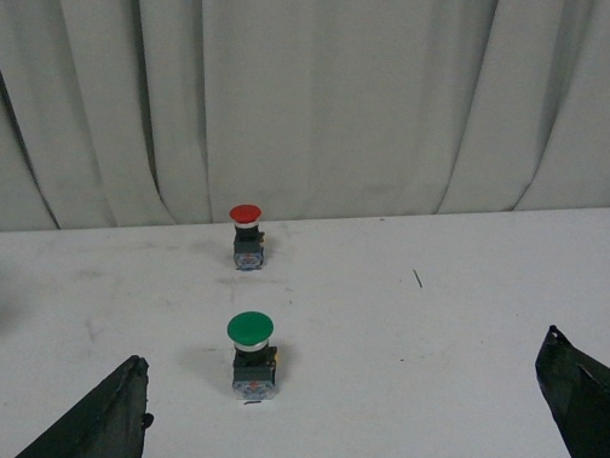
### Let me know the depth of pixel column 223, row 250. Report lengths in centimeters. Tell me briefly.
The range from the camera to pixel column 223, row 250 is 64.1 cm.

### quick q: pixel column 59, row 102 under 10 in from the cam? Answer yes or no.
no

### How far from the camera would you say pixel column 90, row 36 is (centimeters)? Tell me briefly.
Pixel column 90, row 36 appears at a camera distance of 53.5 cm.

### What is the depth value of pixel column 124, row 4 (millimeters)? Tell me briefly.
Measured from the camera, pixel column 124, row 4 is 531 mm away.

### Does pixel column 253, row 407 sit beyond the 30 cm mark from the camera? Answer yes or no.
yes

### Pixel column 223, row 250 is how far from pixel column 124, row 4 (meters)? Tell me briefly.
The 3D distance between pixel column 124, row 4 and pixel column 223, row 250 comes to 0.311 m.

